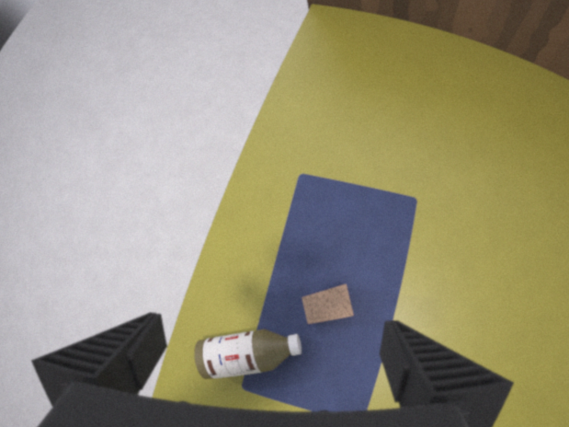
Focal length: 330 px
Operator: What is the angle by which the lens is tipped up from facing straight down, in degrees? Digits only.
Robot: 19
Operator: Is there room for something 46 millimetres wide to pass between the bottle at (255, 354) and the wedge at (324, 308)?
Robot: no
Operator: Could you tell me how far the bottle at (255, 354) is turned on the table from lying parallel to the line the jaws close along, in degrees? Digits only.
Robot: 13
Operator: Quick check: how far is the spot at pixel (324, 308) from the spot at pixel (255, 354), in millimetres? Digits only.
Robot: 120
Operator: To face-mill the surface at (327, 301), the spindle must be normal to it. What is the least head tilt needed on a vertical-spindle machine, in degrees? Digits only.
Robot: 49
